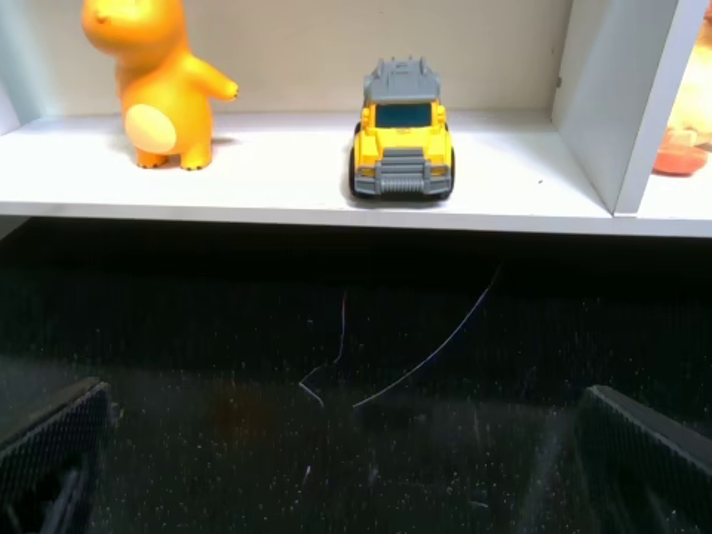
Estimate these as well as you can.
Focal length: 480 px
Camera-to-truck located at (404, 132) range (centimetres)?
27.5 cm
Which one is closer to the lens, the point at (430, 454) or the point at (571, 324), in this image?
the point at (430, 454)
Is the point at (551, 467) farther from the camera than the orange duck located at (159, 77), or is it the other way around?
the orange duck located at (159, 77)
